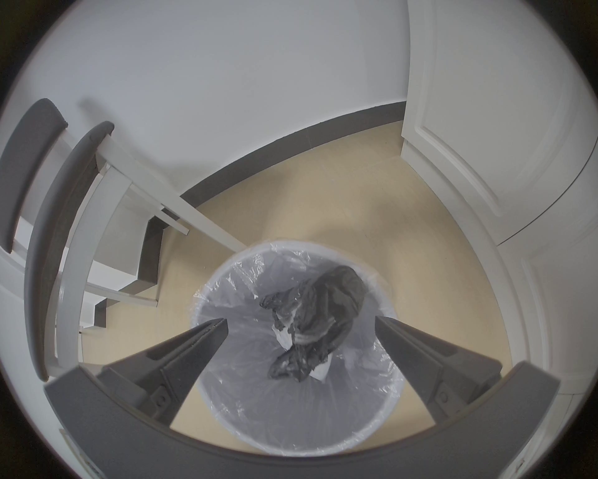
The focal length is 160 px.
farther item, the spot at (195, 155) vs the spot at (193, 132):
The spot at (195, 155).
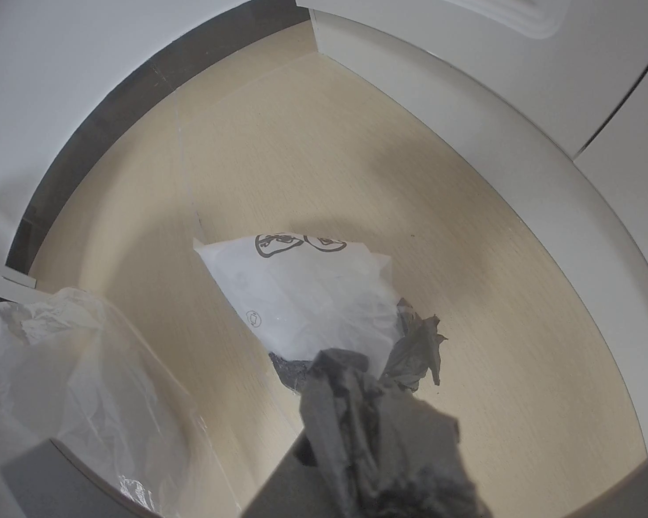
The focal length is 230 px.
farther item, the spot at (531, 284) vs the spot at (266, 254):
The spot at (531, 284).
